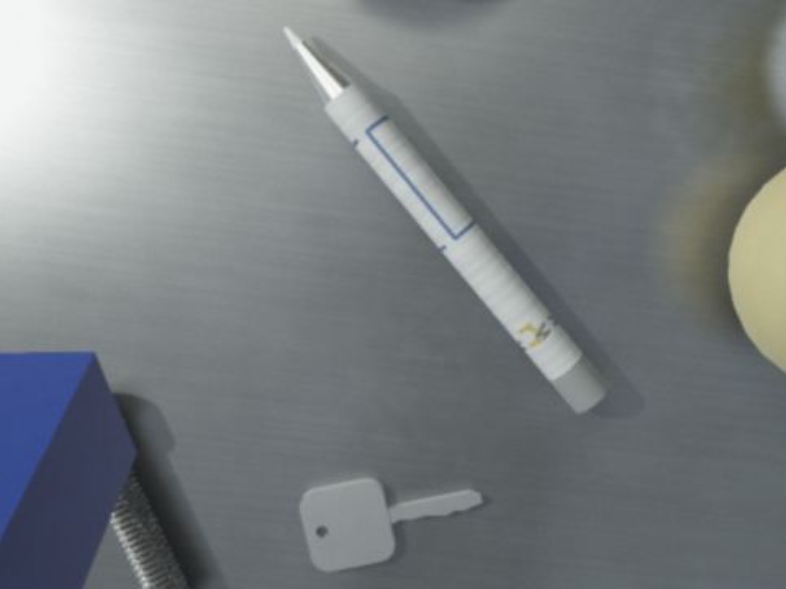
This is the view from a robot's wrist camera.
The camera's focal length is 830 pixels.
Where's the key relative to the claw, left or right? Reply in plain English.
Answer:
Left, that's it.
distance gripper fingertips→the marker? Use inches. Reply in plain English.
Answer:
Distance is 5.5 inches.
How far would the fingers have to move in a straight line to touch the bolt? Use inches. Reply in plain English.
Answer:
Distance is 7.4 inches.
Pixel (429, 210) sideways from the fingers: how far? Use inches. Reply in plain English.
Answer:
0.6 inches left, roughly.
Moving forward 2 inches along where it's aimed, does the hand stay short of the key?
Answer:
Yes
